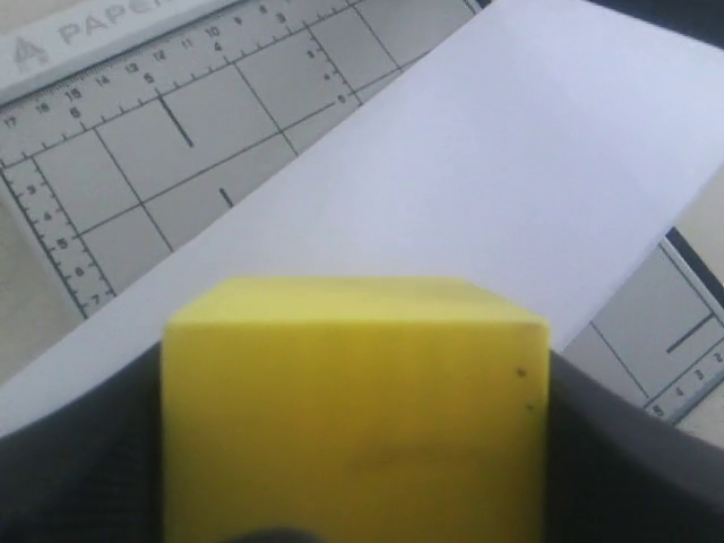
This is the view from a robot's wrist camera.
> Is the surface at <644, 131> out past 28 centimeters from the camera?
No.
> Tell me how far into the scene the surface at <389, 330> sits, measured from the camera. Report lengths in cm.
Roughly 9.0 centimeters.
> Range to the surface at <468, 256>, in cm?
Roughly 18.3 centimeters.
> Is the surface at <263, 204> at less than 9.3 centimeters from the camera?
No.
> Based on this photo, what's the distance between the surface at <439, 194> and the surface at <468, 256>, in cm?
Roughly 2.3 centimeters.
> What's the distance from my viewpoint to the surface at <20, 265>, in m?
Roughly 0.192 meters.
